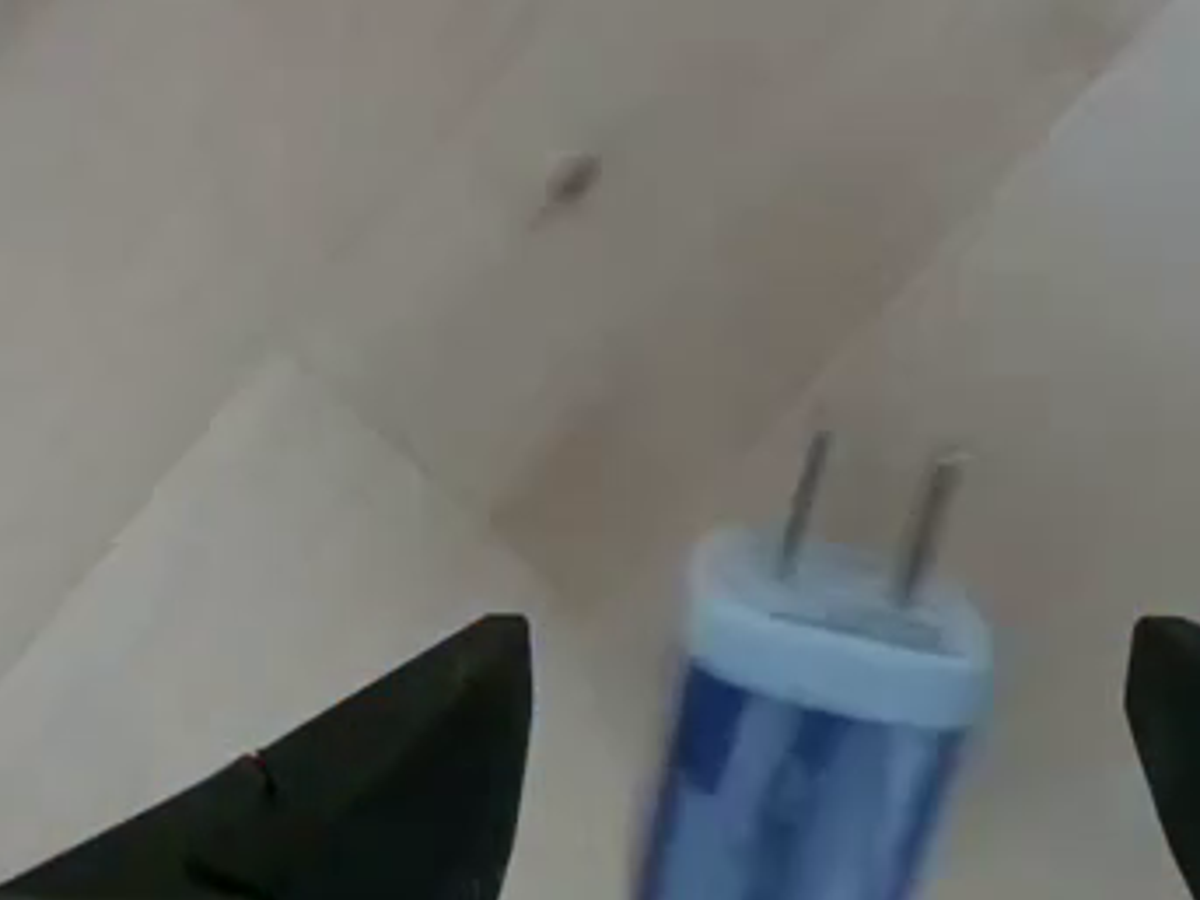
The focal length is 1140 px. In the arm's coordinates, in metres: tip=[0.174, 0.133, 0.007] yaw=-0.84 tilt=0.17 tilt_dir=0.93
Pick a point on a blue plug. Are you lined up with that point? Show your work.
Blue plug: pixel (813, 758)
Going straight down, the gripper lands at: (827, 655)
Error right in the picture ≈ -0.002 m
Error up in the picture ≈ -0.005 m
Picture right, in the arm's axes = (cos(yaw), sin(yaw)) = (cos(-0.84), sin(-0.84)) = (0.667, -0.745)
Picture up, in the arm's axes = (-sin(yaw), cos(yaw)) = (0.745, 0.667)
Move = error right × picture right + error up × picture up = -0.002 × (0.667, -0.745) + (-0.005) × (0.745, 0.667) = (-0.005, -0.002) m
Goal = tip + move = (0.174, 0.133) + (-0.005, -0.002) = (0.169, 0.131) m
Length of the move = √((-0.005)² + (-0.002)²) = 0.005 m
Lined up (within 0.02 m)? 0.005 < 0.02, so yes
